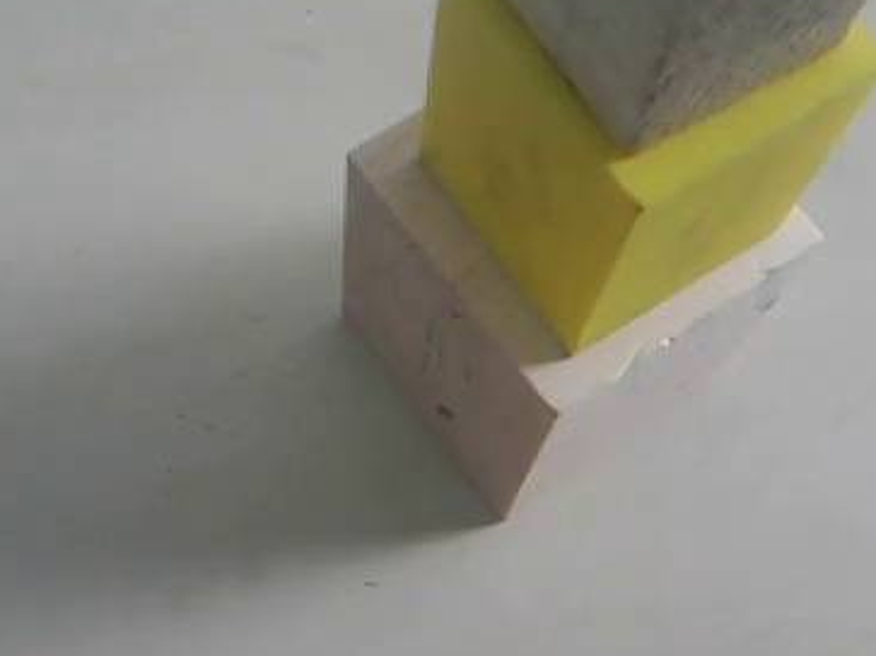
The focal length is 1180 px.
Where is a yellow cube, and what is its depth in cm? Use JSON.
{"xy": [594, 225], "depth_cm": 21.7}
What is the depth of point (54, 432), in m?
0.318
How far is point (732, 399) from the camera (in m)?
0.348
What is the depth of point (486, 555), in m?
0.322
